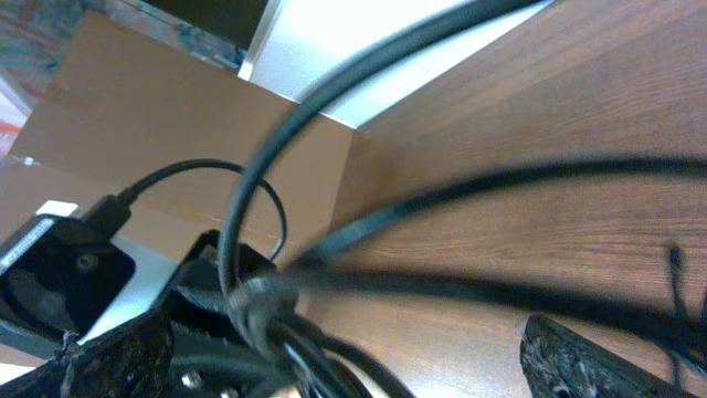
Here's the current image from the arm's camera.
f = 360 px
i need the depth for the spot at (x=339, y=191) 109.8 cm
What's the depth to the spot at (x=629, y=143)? 39.5 cm
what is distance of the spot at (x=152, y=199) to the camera 87.9 cm
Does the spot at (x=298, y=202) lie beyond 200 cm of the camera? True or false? False
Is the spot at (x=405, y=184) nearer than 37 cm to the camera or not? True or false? False
